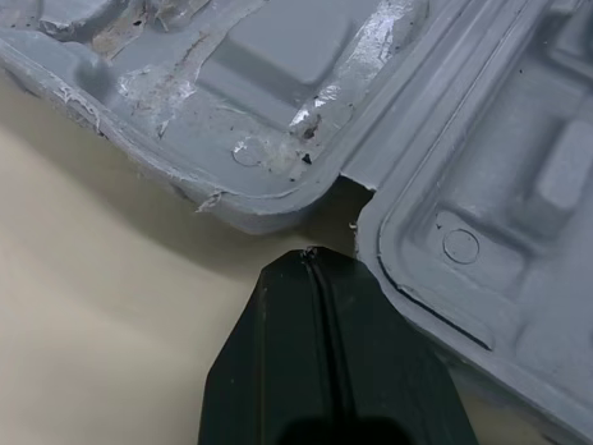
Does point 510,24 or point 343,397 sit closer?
point 343,397

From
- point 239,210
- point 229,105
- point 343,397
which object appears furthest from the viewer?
point 229,105

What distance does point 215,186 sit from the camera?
91 millimetres

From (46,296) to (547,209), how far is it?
0.106 meters

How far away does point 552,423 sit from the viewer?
0.261ft

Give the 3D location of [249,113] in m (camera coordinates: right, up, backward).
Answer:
(-0.010, 0.024, -0.110)

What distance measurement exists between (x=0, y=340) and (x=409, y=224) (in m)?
0.086

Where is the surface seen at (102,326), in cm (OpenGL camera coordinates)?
(-4.0, -2.2, -10.3)

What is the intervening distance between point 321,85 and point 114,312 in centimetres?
6.7

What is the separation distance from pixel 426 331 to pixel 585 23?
9.4 cm

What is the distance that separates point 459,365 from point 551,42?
0.285 feet

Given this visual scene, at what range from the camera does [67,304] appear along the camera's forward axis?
0.344 feet

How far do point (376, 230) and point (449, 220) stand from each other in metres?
0.023

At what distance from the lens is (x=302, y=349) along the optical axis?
0.066 meters

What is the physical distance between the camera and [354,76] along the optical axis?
0.380ft

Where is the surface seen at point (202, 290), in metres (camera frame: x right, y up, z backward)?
(-0.020, -0.014, -0.105)

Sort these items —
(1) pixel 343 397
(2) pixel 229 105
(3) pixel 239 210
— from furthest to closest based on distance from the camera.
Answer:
(2) pixel 229 105, (3) pixel 239 210, (1) pixel 343 397

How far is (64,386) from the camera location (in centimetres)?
9.8

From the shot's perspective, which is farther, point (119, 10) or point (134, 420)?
point (119, 10)

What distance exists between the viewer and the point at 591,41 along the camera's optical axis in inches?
4.98

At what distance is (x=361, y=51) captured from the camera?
0.388 feet

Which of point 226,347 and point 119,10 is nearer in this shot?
point 226,347

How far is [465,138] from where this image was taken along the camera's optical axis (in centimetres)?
10.7
